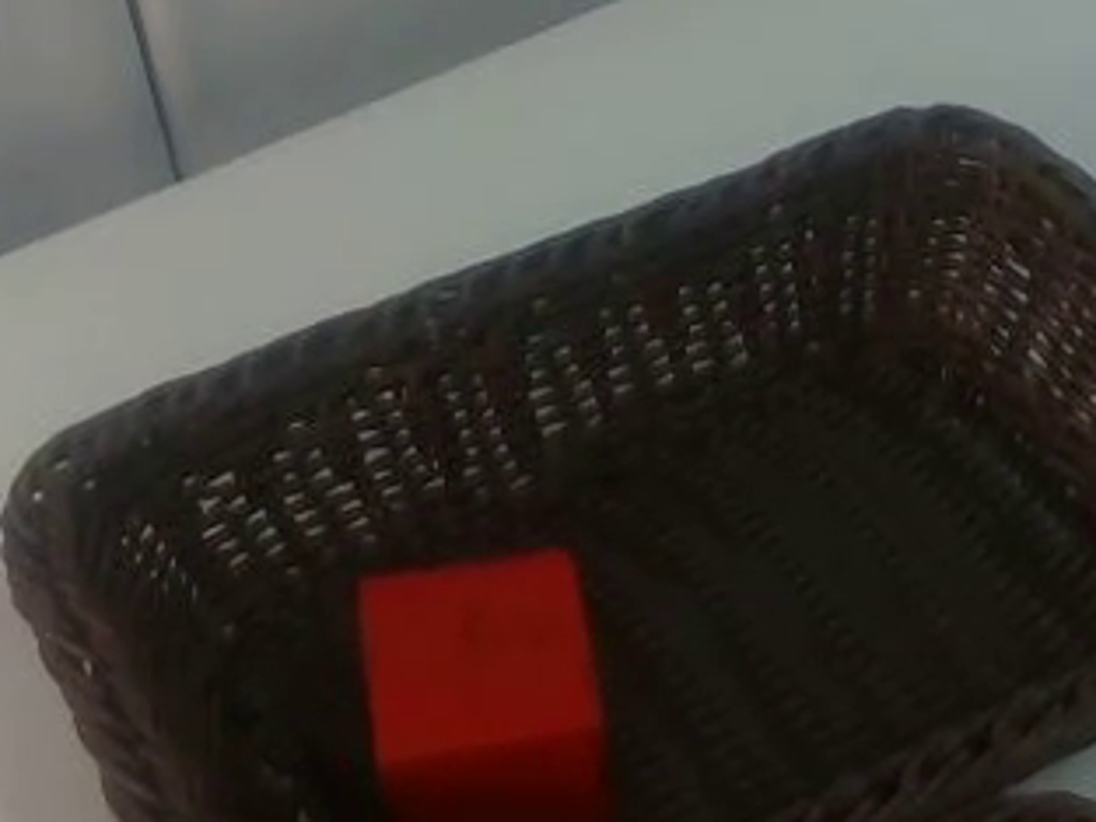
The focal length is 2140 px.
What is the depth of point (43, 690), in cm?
54.6
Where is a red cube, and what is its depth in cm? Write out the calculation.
Position in the image: (477, 648)
Edges: (373, 726), (598, 690)
Size in the image = √((598 - 373)² + (726 - 690)²) = 228 px
True size ≈ 4.9 cm
Depth = focal length × true size / size in the image = 2140 × 4.9 / 228 = 46.0 cm
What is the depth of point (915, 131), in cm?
59.1
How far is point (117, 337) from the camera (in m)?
0.62
